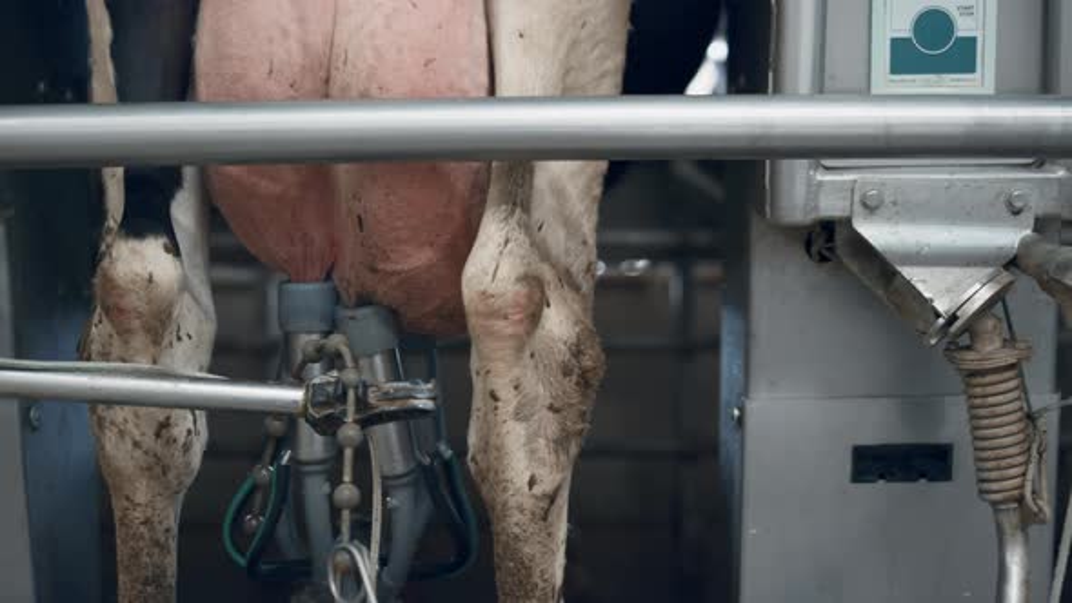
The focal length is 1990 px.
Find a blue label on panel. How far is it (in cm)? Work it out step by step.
Pixel: (938, 60)
Endpoints: (891, 59), (978, 57)
Size in the image = √((978 − 891)² + (59 − 57)²) = 87 px
True size ≈ 7.9 cm
Depth = focal length × true size ÷ size in the image = 1990 × 7.9 ÷ 87 = 180.7 cm
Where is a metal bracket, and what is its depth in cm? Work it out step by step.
Pixel: (940, 242)
Endpoints: (849, 266), (1051, 206)
Size in the image = √((1051 − 849)² + (266 − 206)²) = 211 px
True size ≈ 18.7 cm
Depth = focal length × true size ÷ size in the image = 1990 × 18.7 ÷ 211 = 176.4 cm
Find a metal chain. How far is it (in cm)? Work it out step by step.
Pixel: (264, 473)
Endpoints: (248, 534), (278, 416)
Size in the image = √((278 − 248)² + (534 − 416)²) = 122 px
True size ≈ 11.4 cm
Depth = focal length × true size ÷ size in the image = 1990 × 11.4 ÷ 122 = 186.0 cm
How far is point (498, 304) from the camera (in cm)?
178.5
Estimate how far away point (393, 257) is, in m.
1.855
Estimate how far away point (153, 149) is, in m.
1.468
